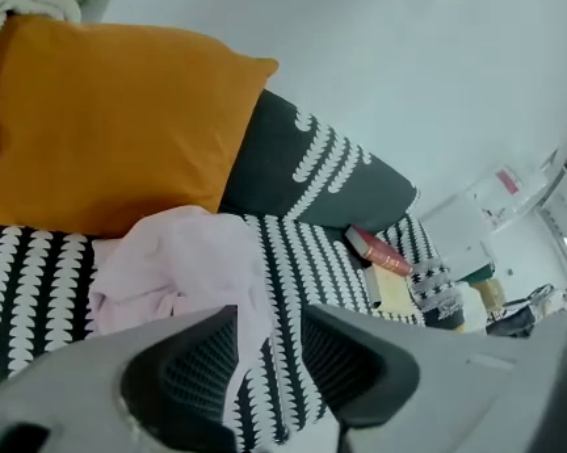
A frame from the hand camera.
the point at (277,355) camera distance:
0.370 m
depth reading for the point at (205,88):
0.216 m
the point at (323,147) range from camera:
0.496 m
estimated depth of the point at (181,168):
0.269 m
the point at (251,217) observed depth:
0.583 m
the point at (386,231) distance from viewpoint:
0.942 m
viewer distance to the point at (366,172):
0.619 m
